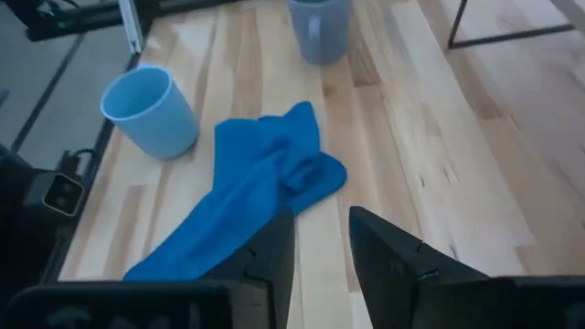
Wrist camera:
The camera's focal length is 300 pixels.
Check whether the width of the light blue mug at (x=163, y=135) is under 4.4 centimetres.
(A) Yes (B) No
B

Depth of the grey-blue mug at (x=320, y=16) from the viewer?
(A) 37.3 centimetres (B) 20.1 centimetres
A

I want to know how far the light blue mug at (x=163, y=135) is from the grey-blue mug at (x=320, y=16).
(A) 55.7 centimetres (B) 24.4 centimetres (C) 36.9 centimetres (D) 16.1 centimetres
B

